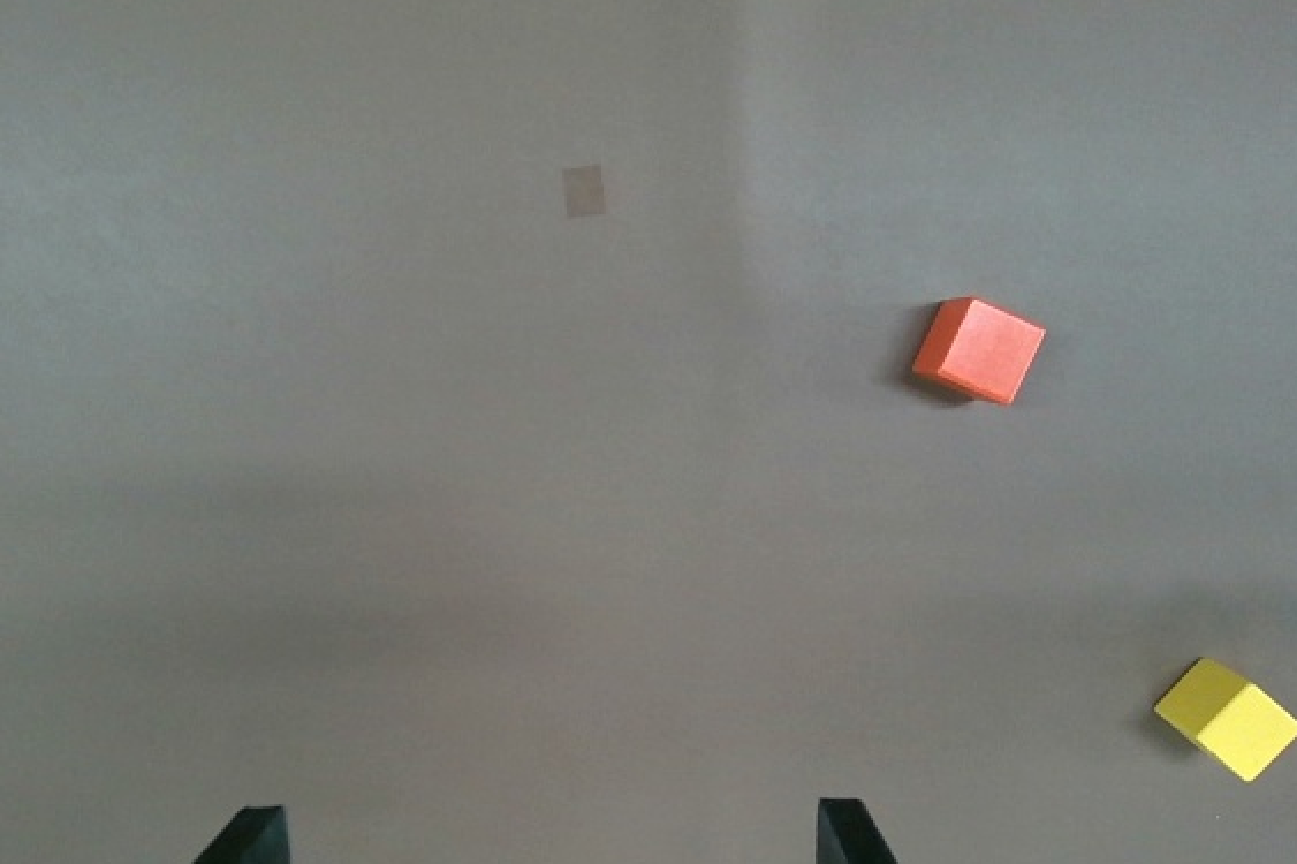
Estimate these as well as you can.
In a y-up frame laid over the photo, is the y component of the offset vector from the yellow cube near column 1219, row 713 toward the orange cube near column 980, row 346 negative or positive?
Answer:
positive
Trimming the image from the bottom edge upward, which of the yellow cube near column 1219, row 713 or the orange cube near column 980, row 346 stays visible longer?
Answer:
the orange cube
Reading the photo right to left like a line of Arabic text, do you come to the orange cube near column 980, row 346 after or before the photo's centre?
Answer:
before
